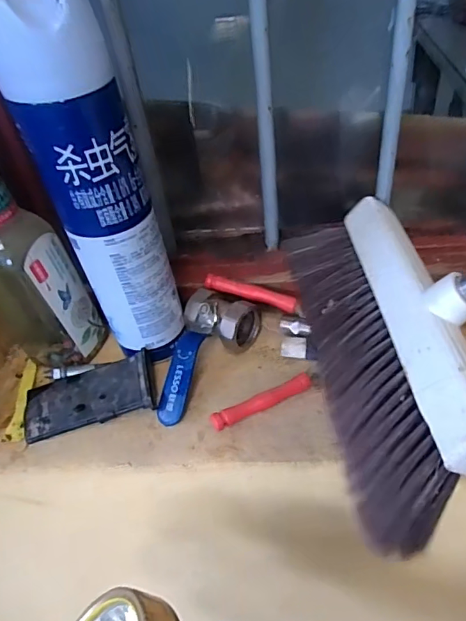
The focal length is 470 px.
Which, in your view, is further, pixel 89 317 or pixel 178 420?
pixel 89 317

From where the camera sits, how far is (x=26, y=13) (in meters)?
0.268

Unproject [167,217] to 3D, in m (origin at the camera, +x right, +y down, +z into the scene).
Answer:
(-0.060, -0.086, 0.470)

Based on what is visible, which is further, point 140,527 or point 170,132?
point 170,132

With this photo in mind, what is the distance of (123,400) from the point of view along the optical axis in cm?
39.6

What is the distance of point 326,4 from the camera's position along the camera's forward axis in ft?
2.687

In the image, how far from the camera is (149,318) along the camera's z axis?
15.91 inches

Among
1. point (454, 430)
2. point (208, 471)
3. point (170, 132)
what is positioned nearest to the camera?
point (454, 430)

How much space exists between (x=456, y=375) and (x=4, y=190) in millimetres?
328

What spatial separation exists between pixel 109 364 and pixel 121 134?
19.2cm

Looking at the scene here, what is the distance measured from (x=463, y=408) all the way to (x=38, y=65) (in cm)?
29.7

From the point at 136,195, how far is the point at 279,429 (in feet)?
0.671

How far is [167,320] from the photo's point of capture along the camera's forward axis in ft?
1.361

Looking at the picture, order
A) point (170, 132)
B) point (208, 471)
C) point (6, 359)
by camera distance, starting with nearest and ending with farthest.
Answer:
point (208, 471) → point (6, 359) → point (170, 132)

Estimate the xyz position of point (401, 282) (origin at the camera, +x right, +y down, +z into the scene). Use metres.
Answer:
(0.122, -0.019, 0.332)

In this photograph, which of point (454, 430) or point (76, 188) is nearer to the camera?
point (454, 430)

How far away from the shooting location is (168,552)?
0.477 metres

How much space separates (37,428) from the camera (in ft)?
1.307

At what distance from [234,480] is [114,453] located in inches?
3.83

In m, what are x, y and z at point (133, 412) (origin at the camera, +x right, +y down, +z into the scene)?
(-0.081, 0.087, 0.401)

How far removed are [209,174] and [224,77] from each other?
0.379 feet

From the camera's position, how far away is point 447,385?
25.6cm

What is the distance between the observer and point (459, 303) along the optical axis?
0.286m
